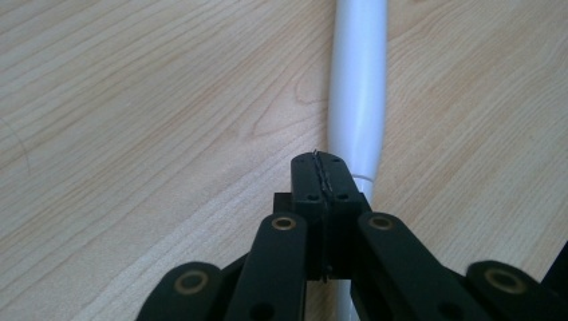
**Question:** Tell me the distance between the camera and pixel <221, 232>.
[A] 11.6 cm
[B] 7.4 cm
**Answer:** [A] 11.6 cm

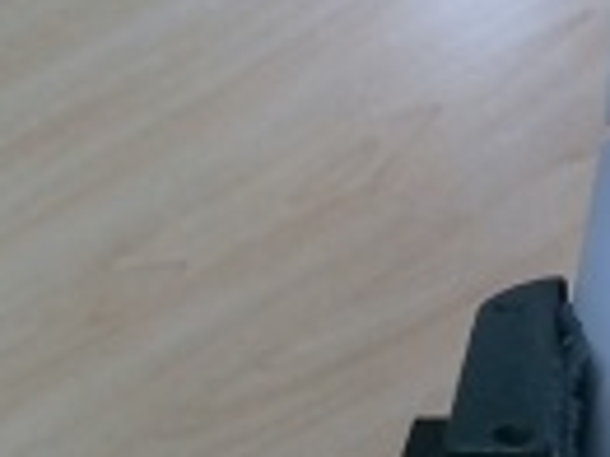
**Question:** Tell me the distance between the camera and pixel <137, 100>.
[A] 38.7 cm
[B] 72.9 cm
**Answer:** [A] 38.7 cm

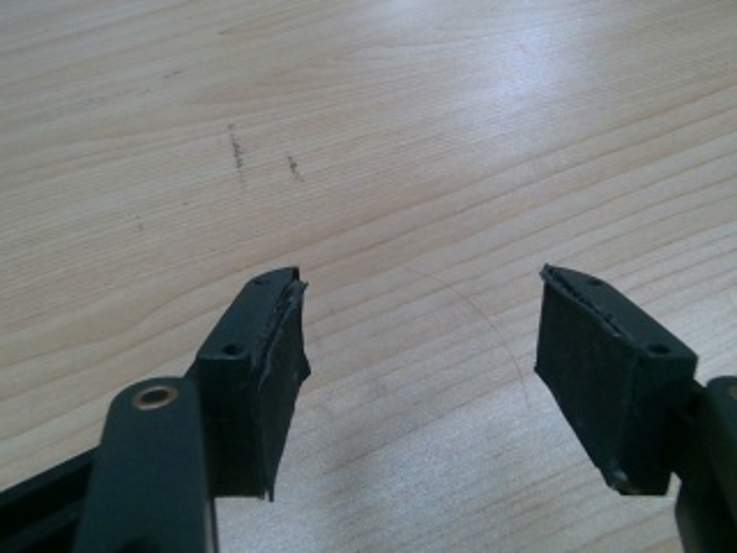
**Question:** Tell me the distance between the camera and pixel <93, 141>.
[A] 39.3 cm
[B] 22.6 cm
**Answer:** [B] 22.6 cm

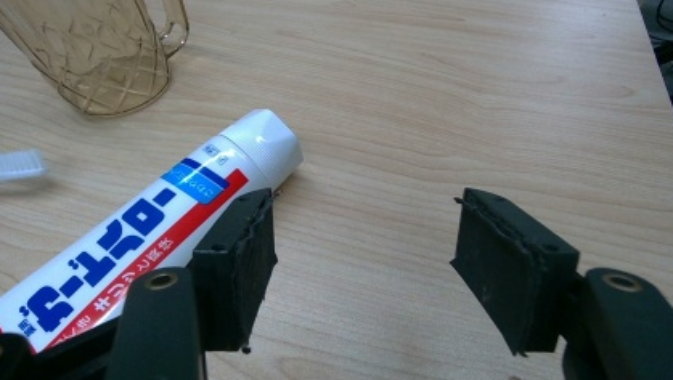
**Question:** Tell me the distance between the camera and pixel <98, 44>.
[A] 19.7 cm
[B] 9.5 cm
**Answer:** [A] 19.7 cm

